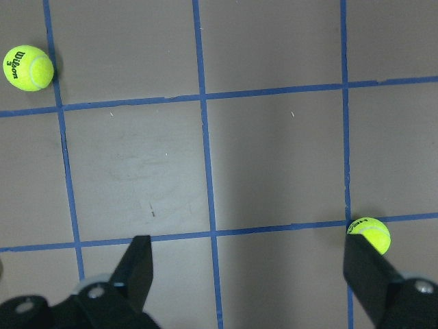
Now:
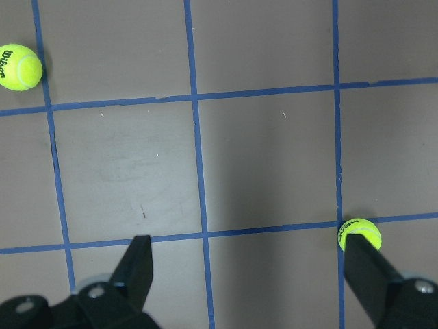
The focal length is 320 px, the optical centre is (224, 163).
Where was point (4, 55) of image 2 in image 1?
[17, 56]
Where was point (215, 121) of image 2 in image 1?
[224, 121]
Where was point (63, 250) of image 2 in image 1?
[73, 248]
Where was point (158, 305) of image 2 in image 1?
[166, 303]
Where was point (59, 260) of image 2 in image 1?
[69, 258]
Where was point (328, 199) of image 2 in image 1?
[336, 198]
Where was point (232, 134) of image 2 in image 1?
[240, 133]
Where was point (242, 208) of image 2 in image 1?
[250, 207]
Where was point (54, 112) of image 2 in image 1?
[65, 112]
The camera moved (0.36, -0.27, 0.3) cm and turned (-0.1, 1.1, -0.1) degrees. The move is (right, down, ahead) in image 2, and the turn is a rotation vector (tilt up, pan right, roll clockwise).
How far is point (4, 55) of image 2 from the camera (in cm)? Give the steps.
Same point in image 1: (17, 56)
Lens distortion: small
Without the rotation = (17, 56) rotated by (0.1, -1.1, 0.1) degrees = (8, 54)
Shift in x = 8 - 4 = 4 px, too small to triangulate
Depth by eye ≈ 45.5 cm
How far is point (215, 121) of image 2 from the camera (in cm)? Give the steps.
Same point in image 1: (224, 121)
Lens distortion: small
Without the rotation = (224, 121) rotated by (0.1, -1.1, 0.1) degrees = (218, 120)
Shift in x = 218 - 215 = 3 px, too small to triangulate
Depth by eye ≈ 53.5 cm
